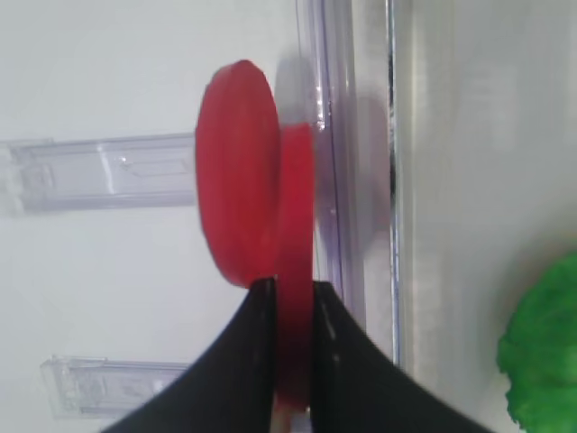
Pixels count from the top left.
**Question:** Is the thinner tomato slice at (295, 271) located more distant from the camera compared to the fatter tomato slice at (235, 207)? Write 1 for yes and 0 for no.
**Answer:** 0

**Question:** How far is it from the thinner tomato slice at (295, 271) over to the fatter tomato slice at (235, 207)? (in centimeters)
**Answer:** They're about 3.6 centimeters apart.

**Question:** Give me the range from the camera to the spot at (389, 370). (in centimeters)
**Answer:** It's 7.6 centimeters away.

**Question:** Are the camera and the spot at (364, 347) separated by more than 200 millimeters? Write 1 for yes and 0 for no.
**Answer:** 0

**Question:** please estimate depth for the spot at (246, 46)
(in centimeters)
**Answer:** The depth is 19.0 centimeters.

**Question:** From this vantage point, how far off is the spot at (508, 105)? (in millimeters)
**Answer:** Its depth is about 177 millimeters.

